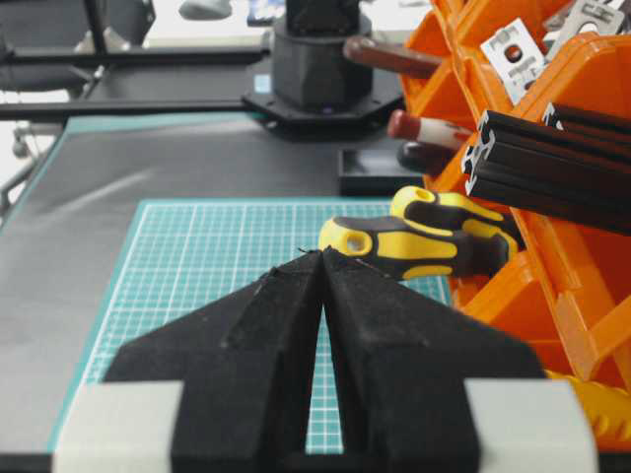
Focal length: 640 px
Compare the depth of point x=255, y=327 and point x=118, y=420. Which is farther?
point x=255, y=327
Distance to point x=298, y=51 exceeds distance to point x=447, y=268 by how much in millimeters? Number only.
381
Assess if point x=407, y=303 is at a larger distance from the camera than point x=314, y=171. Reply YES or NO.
NO
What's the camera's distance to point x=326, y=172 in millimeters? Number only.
644
